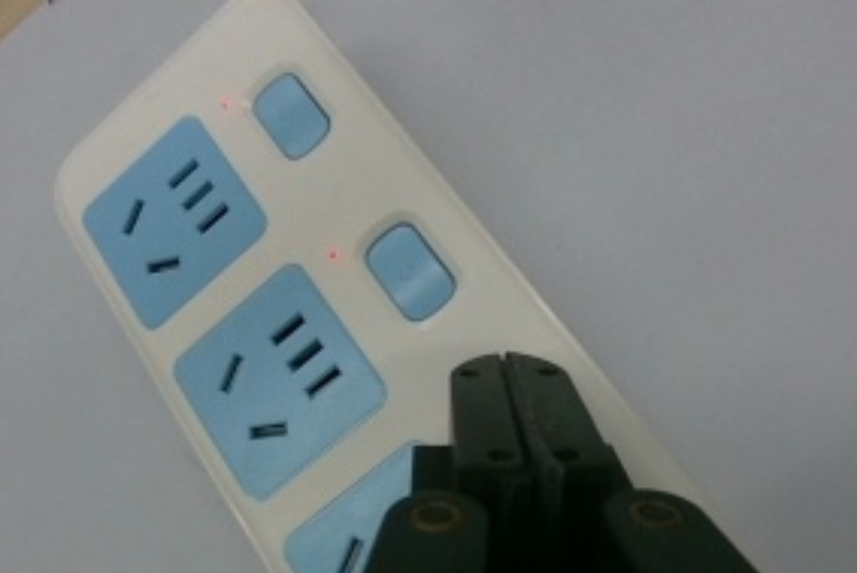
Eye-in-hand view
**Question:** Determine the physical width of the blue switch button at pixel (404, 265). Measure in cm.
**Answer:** 1.0cm

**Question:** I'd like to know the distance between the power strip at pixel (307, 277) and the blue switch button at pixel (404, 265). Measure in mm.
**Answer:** 19mm

